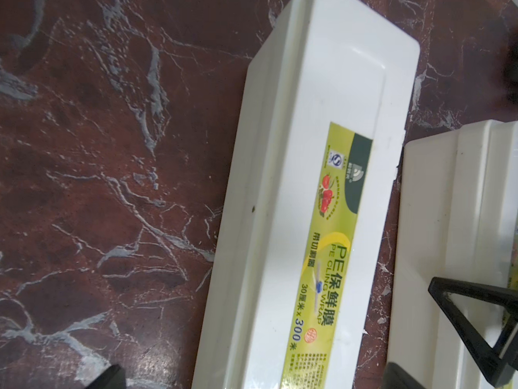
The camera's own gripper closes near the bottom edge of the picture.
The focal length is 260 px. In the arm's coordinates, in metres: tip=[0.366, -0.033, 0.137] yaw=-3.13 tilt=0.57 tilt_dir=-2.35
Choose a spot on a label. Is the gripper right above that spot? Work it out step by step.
Label: pixel (344, 161)
Going straight down, the gripper lands at: (189, 285)
Error right in the image: about 0.065 m
Error up in the image: about 0.079 m
Image right, in the arm's axes = (cos(yaw), sin(yaw)) = (cos(-3.13), sin(-3.13)) = (-1.000, -0.012)
Image up, in the arm's axes = (-sin(yaw), cos(yaw)) = (0.012, -1.000)
Move = error right * image right + error up * image up = 0.065 * (-1.000, -0.012) + 0.079 * (0.012, -1.000) = (-0.064, -0.080) m
New position = tip + move = (0.366, -0.033) + (-0.064, -0.080) = (0.302, -0.113) m
Distance to move = sqrt((-0.064)^2 + (-0.080)^2) = 0.102 m
Lined up (within 0.02 m)? 0.102 >= 0.02, so no
